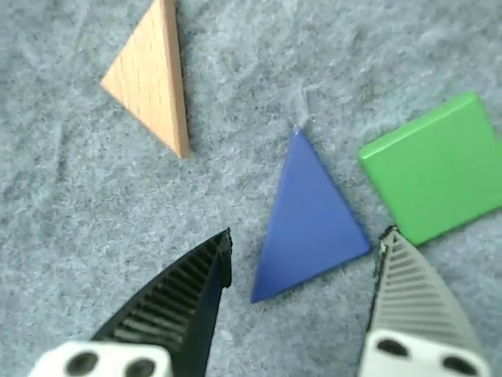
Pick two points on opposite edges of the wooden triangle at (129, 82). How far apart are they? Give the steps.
True size: about 2.4 cm
Opposite edges: (101, 85), (181, 77)
Apparent size = sqrt((181 - 101)^2 + (85 - 77)^2) = 80 px
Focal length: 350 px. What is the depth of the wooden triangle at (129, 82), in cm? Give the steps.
Distance from the camera = focal length * true size / apparent size = 350 * 2.4 / 80 = 10.5 cm
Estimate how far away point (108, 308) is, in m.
0.148
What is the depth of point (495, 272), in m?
0.119
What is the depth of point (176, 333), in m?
0.082
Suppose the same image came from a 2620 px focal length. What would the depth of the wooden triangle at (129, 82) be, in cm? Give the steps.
Distance from the camera = focal length * true size / apparent size = 2620 * 2.4 / 80 = 78.6 cm
